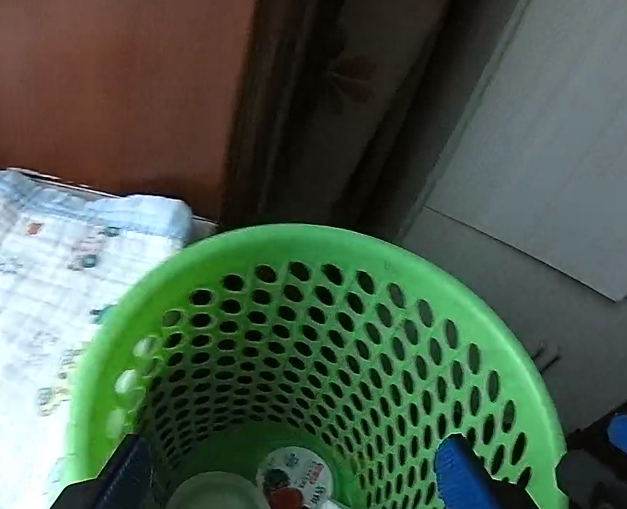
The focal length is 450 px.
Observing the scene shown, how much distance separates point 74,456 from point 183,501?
0.232 metres

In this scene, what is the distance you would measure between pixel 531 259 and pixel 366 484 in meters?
0.398

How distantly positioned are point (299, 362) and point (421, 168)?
33.0cm

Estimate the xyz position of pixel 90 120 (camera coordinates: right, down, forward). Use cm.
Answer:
(-16.4, -10.6, 29.4)

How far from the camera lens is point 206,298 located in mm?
265

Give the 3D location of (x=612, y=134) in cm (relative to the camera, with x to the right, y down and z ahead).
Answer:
(35.7, -15.9, 43.4)

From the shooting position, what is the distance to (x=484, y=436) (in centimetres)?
27.6

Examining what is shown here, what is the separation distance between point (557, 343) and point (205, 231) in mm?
660

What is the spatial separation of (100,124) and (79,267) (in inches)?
4.27

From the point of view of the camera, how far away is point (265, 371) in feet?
1.176

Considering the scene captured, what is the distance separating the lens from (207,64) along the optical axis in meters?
0.257

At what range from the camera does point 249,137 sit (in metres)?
0.305

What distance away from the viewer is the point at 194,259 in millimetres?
240

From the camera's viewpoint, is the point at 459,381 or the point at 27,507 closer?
the point at 27,507

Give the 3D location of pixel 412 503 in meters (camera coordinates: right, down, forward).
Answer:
(0.086, 0.204, 0.323)

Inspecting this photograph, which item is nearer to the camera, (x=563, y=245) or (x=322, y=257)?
(x=322, y=257)

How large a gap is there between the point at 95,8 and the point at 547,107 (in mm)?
452

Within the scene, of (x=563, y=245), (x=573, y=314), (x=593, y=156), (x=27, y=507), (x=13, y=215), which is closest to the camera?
(x=27, y=507)

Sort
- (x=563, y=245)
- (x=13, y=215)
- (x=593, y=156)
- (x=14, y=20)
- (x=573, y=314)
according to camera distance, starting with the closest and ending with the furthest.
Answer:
(x=14, y=20)
(x=13, y=215)
(x=593, y=156)
(x=563, y=245)
(x=573, y=314)

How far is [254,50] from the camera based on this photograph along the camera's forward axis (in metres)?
0.254

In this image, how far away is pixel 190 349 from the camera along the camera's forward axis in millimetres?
277

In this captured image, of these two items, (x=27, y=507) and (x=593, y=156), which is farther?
(x=593, y=156)

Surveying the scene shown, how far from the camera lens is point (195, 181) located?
1.053 ft
